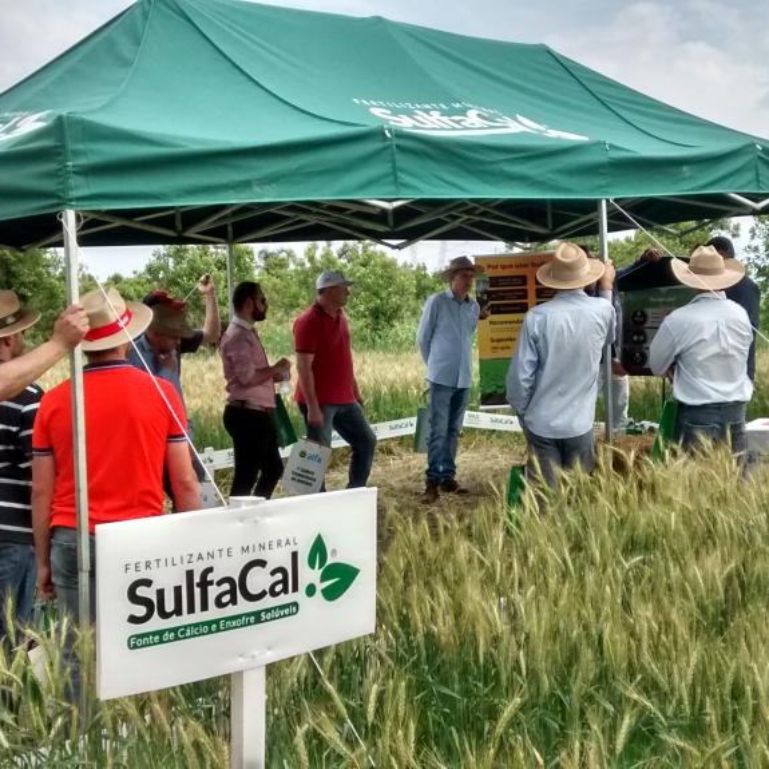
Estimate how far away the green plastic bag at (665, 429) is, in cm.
558.6
